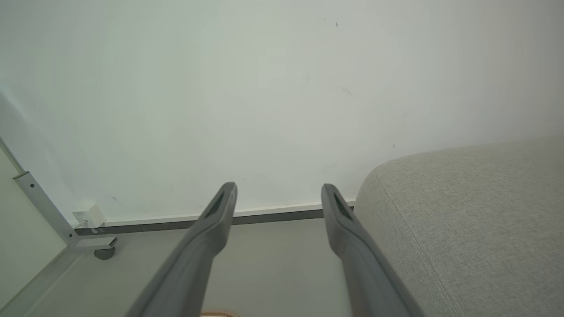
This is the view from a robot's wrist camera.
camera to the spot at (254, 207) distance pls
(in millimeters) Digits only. 797
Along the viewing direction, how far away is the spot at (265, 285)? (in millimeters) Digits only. 610
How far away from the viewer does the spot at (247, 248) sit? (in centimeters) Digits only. 73.8
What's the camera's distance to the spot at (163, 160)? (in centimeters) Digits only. 72.3
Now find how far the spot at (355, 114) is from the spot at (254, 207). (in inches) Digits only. 18.4
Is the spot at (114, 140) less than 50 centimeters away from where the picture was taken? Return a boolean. false
